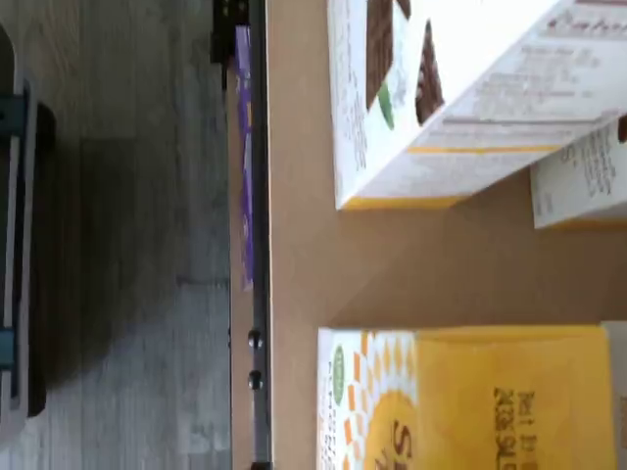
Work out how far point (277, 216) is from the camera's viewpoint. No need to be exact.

It's about 26cm away.

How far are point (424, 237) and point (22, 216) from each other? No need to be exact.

About 54cm, straight-line.

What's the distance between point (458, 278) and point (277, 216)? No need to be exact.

The distance is about 9cm.

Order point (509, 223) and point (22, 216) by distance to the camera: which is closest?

It looks like point (509, 223) is nearer.

